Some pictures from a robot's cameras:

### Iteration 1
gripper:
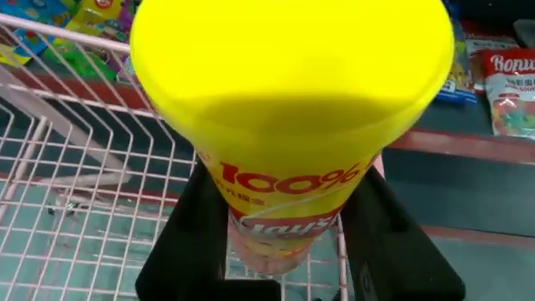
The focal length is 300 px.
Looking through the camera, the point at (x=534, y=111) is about 51cm away.

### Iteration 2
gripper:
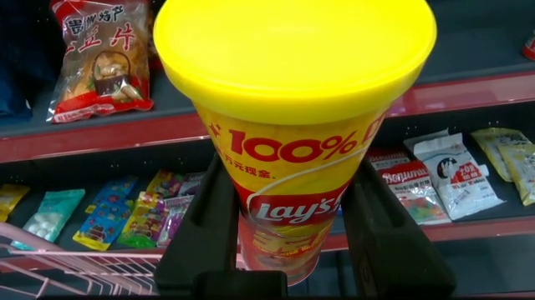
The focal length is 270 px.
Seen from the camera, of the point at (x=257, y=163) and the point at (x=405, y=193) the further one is the point at (x=405, y=193).

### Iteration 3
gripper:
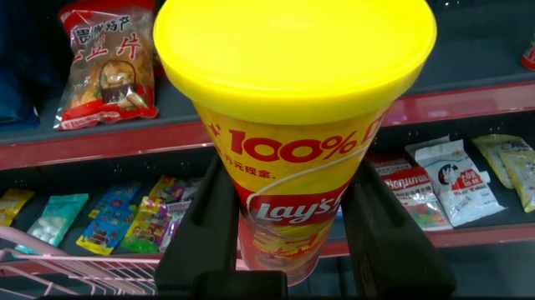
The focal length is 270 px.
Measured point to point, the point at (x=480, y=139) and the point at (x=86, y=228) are 125cm apart.
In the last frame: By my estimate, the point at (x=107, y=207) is 82cm from the camera.
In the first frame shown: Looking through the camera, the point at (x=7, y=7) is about 48cm away.

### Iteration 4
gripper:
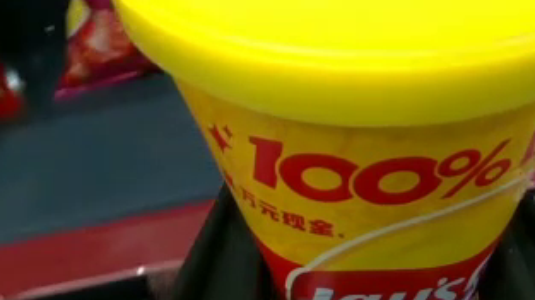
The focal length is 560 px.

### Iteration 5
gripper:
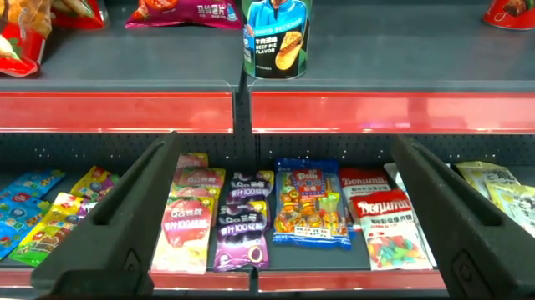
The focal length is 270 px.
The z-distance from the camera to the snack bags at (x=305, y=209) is 60cm.
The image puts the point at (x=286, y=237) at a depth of 56cm.
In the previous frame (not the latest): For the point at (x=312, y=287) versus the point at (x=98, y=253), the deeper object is the point at (x=98, y=253).
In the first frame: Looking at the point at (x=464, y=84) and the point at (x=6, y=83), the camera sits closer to the point at (x=6, y=83).
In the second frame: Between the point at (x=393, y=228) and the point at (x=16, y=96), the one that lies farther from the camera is the point at (x=16, y=96).
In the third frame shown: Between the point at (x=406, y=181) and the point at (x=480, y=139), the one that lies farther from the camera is the point at (x=480, y=139).
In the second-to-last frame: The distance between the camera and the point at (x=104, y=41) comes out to 50cm.
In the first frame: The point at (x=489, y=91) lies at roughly 52cm from the camera.
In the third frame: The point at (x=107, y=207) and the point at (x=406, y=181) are 87cm apart.
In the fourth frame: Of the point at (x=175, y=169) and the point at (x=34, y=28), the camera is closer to the point at (x=175, y=169).
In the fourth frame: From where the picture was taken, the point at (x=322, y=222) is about 7cm away.
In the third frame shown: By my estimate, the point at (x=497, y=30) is 49cm from the camera.
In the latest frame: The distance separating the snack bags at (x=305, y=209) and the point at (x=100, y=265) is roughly 56cm.
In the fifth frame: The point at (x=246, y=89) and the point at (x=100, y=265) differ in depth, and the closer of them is the point at (x=100, y=265).
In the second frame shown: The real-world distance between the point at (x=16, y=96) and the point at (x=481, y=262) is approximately 137cm.
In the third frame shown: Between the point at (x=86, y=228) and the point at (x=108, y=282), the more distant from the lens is the point at (x=86, y=228).
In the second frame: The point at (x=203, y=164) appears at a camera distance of 89cm.
